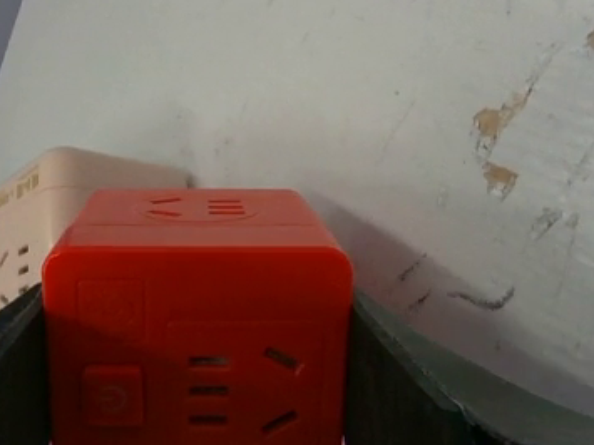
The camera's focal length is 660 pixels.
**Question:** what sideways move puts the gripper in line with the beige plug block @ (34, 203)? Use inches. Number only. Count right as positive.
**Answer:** -2.0

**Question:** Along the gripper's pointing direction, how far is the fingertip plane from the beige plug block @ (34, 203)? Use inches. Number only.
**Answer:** 2.0

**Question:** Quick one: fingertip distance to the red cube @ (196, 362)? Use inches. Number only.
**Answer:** 1.0

